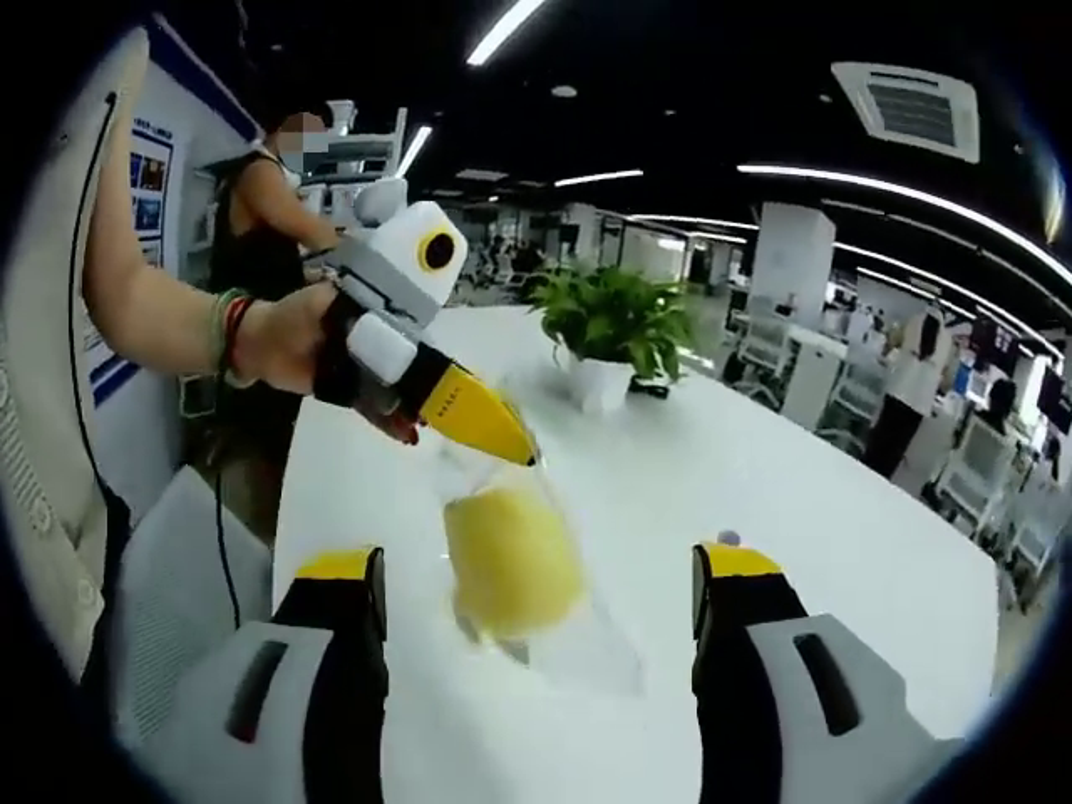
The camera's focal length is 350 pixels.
<question>Does the green plant measure wider than 0.45 m across? Return JSON.</question>
<answer>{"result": false}</answer>
<question>How far into the scene is the green plant, counting from the camera? In meters, please. Return JSON.</question>
<answer>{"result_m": 0.669}</answer>
<question>Let me check the distance from the white strip located at [426, 129] to the round yellow silicone block located at [515, 560]. In meters, please. Return JSON.</question>
<answer>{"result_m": 4.689}</answer>
